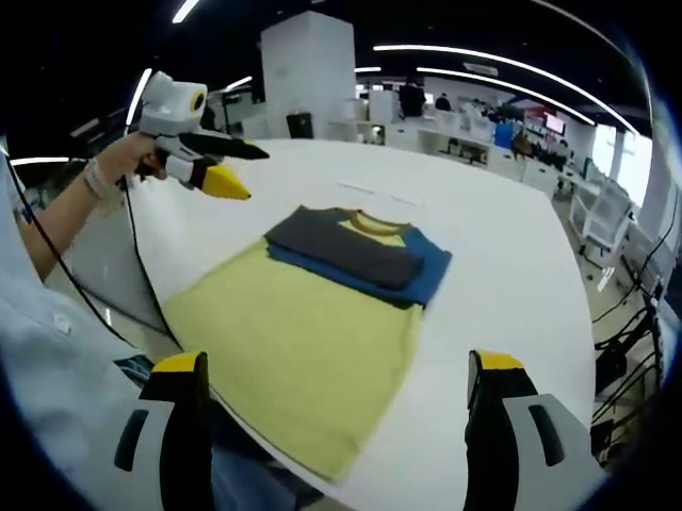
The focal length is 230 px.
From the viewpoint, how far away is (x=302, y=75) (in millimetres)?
2350

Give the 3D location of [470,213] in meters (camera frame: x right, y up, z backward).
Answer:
(0.347, 0.112, -0.511)

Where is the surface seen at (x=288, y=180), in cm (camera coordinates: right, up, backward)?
(-16.8, 25.9, -72.9)

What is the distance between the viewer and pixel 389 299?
31.4 centimetres

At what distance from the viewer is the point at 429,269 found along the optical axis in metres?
0.35

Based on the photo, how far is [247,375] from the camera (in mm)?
227

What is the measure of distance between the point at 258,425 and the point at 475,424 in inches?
8.45

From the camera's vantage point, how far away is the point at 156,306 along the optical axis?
1.003ft

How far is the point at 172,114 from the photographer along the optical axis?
0.16 meters

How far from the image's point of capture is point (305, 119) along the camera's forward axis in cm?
252.5

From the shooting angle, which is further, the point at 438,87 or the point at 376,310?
the point at 438,87

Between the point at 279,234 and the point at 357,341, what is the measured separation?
267 millimetres

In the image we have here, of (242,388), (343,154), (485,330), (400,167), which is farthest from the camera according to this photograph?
(343,154)

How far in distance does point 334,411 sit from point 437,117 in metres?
2.51

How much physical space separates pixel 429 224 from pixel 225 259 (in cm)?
43.6

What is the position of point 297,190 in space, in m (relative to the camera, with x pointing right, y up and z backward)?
(-0.119, 0.199, -0.650)

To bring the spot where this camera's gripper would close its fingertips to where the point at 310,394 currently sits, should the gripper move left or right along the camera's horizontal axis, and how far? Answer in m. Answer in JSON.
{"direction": "left", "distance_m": 0.040}

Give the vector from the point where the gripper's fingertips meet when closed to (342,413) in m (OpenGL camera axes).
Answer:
(-0.006, -0.107, -0.065)

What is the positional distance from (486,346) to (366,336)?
0.17 m

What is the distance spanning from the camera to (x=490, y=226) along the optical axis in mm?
461

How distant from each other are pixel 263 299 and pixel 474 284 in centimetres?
33.7

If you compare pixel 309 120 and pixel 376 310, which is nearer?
pixel 376 310

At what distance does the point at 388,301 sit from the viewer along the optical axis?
0.31 metres

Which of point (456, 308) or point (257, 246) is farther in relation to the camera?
point (257, 246)

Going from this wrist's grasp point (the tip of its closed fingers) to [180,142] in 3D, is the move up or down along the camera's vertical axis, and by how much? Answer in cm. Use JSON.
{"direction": "up", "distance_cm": 18.0}

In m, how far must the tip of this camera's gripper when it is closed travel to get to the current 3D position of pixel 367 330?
0.16

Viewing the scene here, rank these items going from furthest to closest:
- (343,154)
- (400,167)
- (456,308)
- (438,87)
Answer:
(438,87) → (343,154) → (400,167) → (456,308)
